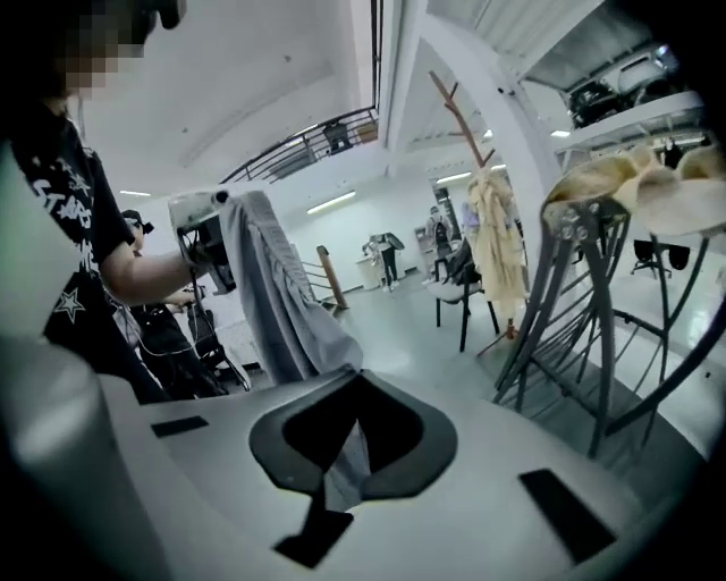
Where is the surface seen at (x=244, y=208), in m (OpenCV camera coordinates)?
(-0.097, -0.064, 0.117)

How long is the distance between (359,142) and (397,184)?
1.41m

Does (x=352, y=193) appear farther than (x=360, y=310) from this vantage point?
Yes

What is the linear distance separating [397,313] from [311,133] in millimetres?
3906

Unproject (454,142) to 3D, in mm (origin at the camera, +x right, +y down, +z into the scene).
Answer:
(1821, -2875, 2560)

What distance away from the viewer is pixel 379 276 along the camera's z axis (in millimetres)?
3831

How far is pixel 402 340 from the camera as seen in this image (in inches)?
63.88

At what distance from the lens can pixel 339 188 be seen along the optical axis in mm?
3766

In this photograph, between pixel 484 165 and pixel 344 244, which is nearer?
pixel 484 165

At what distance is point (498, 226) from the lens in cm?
62.8

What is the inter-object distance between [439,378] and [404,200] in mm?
4034

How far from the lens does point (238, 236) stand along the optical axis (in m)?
0.12

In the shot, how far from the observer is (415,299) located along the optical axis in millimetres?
2524

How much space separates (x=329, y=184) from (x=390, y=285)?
2569 millimetres

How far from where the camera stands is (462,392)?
830 mm

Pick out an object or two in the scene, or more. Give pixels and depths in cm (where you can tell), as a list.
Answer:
- dark drying rack (599,340)
- dark chair (454,293): 113.7 cm
- beige cloth (618,183)
- pale garment (497,243): 66.7 cm
- wooden coat stand (462,124)

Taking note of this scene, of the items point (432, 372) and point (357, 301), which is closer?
point (432, 372)

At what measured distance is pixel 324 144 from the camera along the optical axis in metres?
2.89
